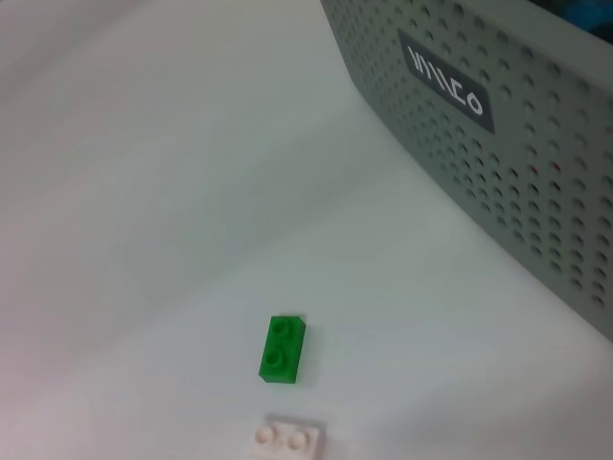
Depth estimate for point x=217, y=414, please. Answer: About 30.6 centimeters.
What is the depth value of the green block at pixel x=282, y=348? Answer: About 30.4 centimeters.
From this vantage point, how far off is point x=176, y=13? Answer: About 52.3 centimeters.
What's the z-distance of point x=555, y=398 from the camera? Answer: About 25.7 centimeters.
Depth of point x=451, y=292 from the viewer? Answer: About 29.9 centimeters.
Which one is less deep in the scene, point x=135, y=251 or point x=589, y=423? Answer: Point x=589, y=423.
